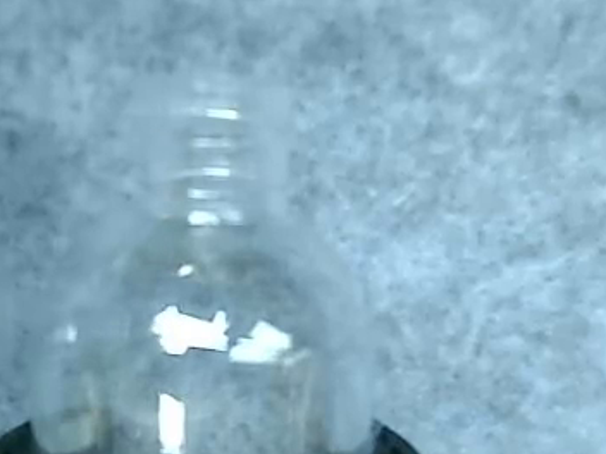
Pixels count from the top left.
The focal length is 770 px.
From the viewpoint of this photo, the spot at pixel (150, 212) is eleven centimetres away.
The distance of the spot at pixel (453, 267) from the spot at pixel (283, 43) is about four centimetres.
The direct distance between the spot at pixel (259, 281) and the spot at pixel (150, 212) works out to two centimetres.
